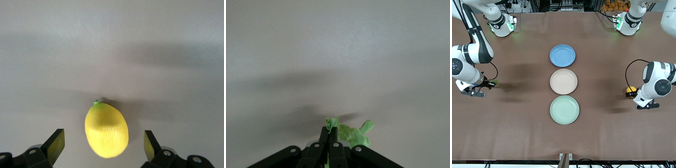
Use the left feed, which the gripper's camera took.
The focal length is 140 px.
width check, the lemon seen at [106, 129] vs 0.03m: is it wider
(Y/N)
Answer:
Y
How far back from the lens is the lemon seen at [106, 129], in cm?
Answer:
Roughly 17.7cm.
